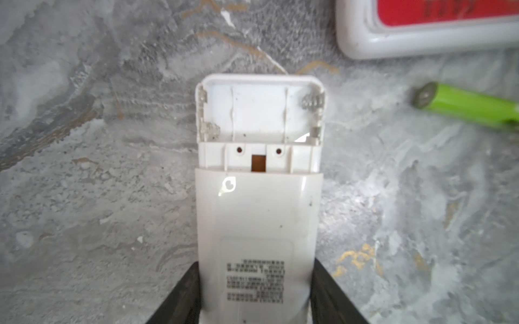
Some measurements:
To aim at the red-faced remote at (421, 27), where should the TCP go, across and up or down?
0.056 meters right, 0.099 meters up.
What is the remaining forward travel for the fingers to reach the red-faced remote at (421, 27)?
0.010 meters.
